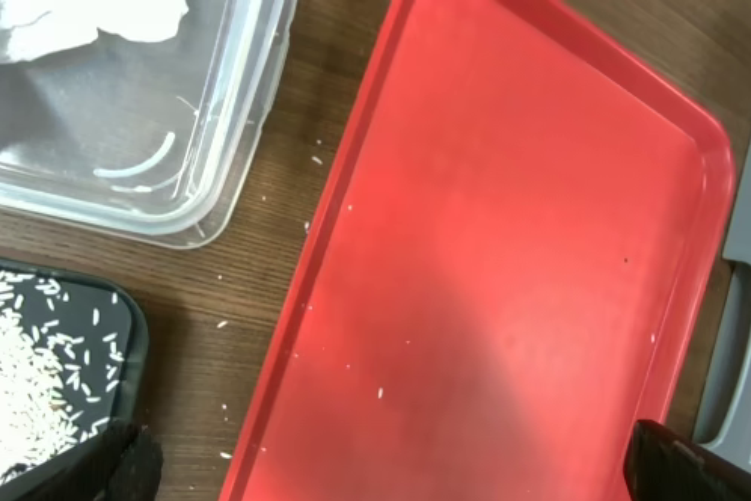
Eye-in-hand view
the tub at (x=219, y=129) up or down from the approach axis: Up.
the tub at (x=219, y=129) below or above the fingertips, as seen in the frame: Above.
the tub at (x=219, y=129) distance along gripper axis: 0.17 m.
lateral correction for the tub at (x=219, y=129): Left.
